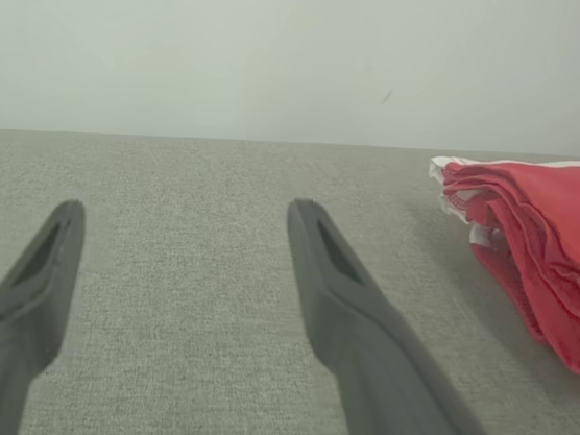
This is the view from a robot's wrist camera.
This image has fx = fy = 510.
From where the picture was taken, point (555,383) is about 0.271 m away.
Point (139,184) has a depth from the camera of 0.363 m.
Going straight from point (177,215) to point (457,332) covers 0.177 m.
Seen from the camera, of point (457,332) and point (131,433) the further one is point (457,332).
